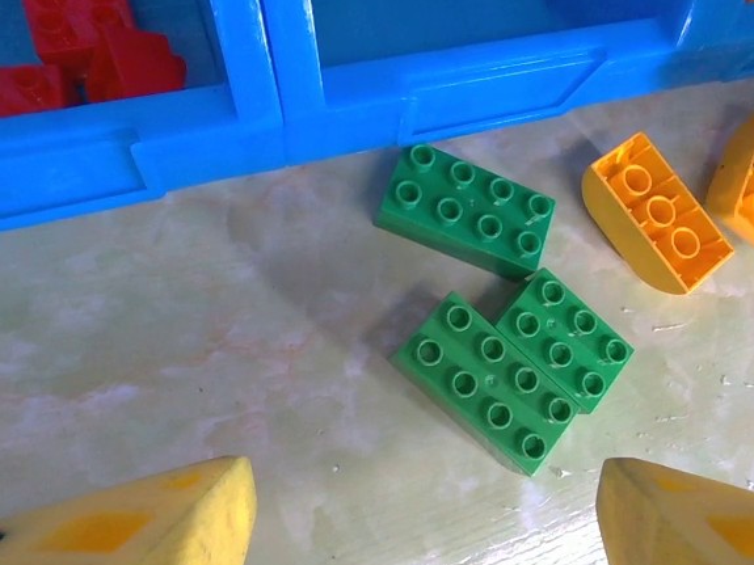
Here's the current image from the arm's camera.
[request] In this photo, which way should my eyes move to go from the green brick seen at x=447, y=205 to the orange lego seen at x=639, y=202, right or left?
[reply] right
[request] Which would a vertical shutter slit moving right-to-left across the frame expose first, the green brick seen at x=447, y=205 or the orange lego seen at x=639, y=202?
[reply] the orange lego
